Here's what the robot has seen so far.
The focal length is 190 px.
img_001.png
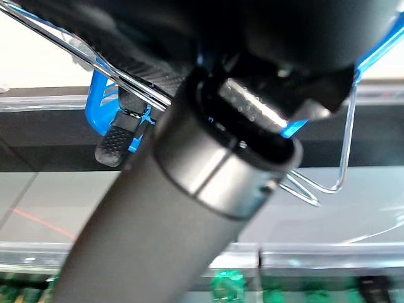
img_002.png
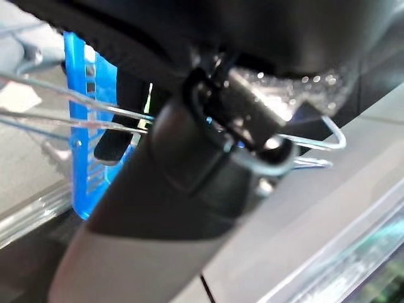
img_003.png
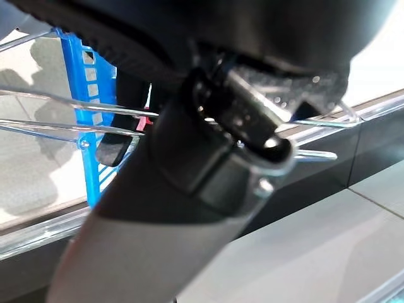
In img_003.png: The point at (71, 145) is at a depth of 50.7 centimeters.
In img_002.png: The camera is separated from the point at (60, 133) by 47.7 centimeters.
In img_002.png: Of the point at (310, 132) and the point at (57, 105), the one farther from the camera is the point at (310, 132).
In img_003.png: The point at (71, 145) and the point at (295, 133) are 64.3 centimeters apart.
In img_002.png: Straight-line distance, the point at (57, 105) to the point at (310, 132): 75.0 centimeters.
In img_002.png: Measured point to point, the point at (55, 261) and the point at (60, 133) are 31.0 centimeters apart.
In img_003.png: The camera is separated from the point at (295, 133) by 60.0 centimeters.
